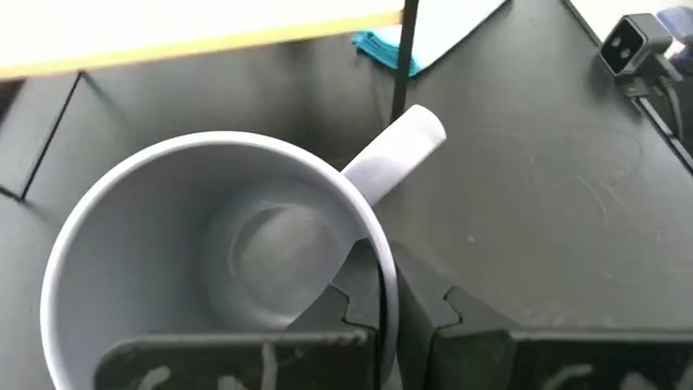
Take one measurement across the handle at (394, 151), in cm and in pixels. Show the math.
Actual size ~ 1.6 cm
Opposite edges: (380, 135), (411, 169)
Apparent size = sqrt((411 - 380)**2 + (169 - 135)**2) = 46 px
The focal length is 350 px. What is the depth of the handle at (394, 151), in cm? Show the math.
Distance from the camera = focal length * actual size / apparent size = 350 * 1.6 / 46 = 12.2 cm
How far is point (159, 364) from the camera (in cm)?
3.5
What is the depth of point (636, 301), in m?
0.26
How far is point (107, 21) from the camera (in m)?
0.25
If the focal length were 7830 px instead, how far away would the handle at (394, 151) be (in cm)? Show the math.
Distance from the camera = focal length * actual size / apparent size = 7830 * 1.6 / 46 = 272.3 cm
